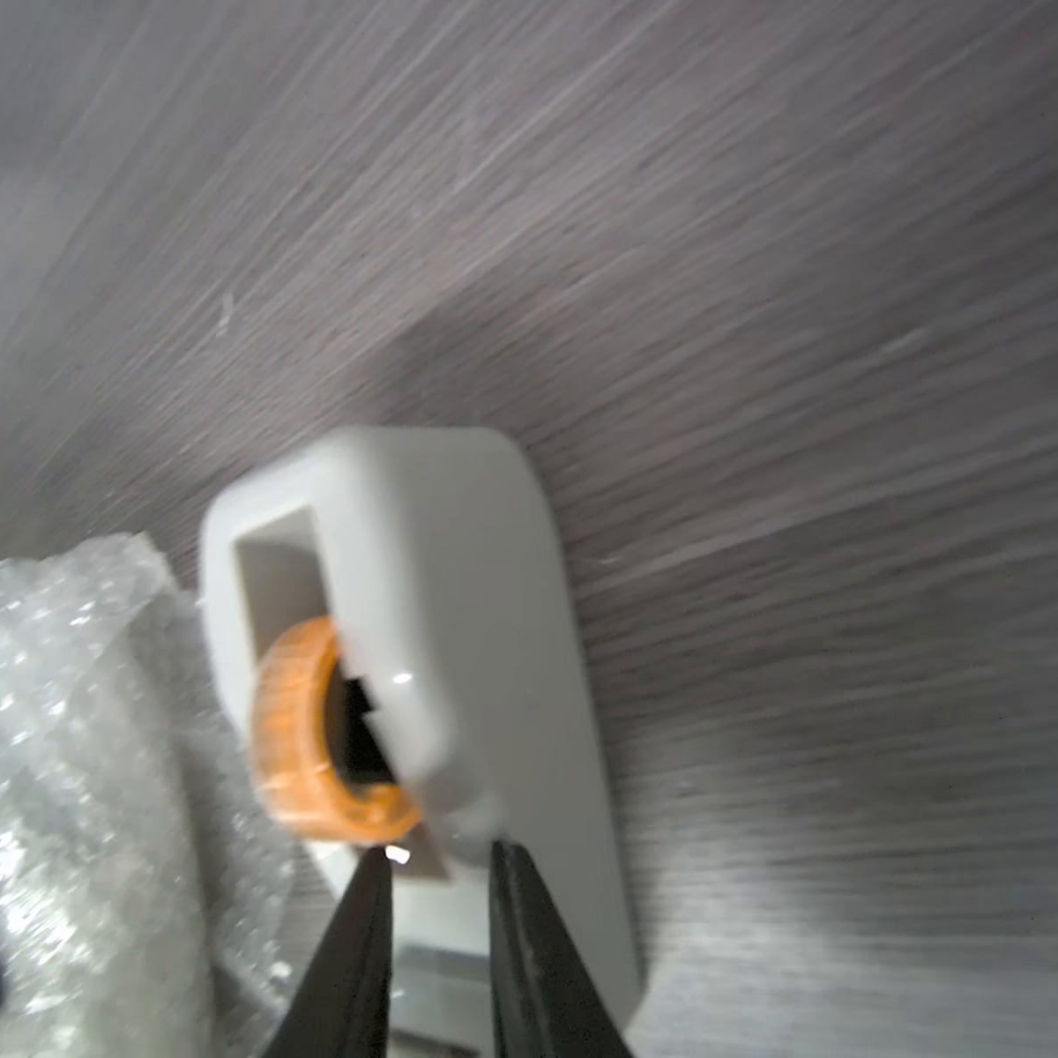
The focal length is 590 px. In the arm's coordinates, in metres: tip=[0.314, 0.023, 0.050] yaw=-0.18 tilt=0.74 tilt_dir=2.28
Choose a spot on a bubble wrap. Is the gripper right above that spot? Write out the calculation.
Bubble wrap: at (34, 809)
Spot straight below the gripper: (469, 864)
Gap right in the image ≈ -0.124 m
Gap up in the image ≈ -0.018 m, after correcting for the viewing angle (in raw pixels, the point is above the landing spot)
Image right, in the arm's axes = (cos(yaw), sin(yaw)) = (cos(-0.18), sin(-0.18)) = (0.984, -0.179)
Image up, in the arm's axes = (-sin(yaw), cos(yaw)) = (0.179, 0.984)
Move = gap right * image right + gap up * image up = -0.124 * (0.984, -0.179) + (-0.018) * (0.179, 0.984) = (-0.125, 0.004) m
New position = tip + move = (0.314, 0.023) + (-0.125, 0.004) = (0.189, 0.027) m
Length of the move = sqrt((-0.125)^2 + 0.004^2) = 0.125 m
Lined up (within 0.02 m)? 0.125 >= 0.02, so no
